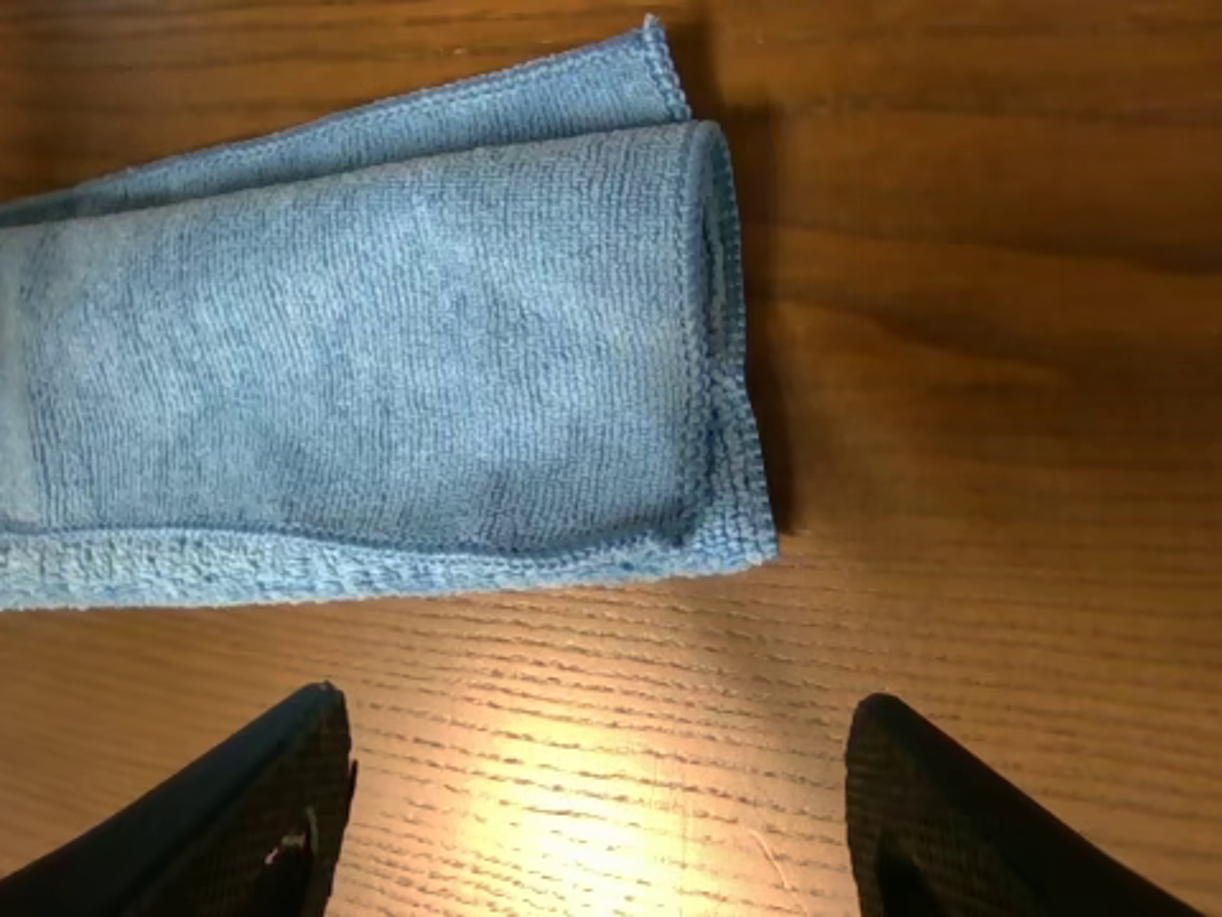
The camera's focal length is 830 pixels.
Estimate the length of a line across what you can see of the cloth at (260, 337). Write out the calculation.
Real size: about 11.2 cm
Edges: (243, 142), (284, 599)
Size in pixels = sqrt((284 - 243)^2 + (599 - 142)^2) = 459 px
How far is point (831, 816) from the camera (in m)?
0.163
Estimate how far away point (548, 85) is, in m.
0.174
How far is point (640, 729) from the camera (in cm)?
17.6
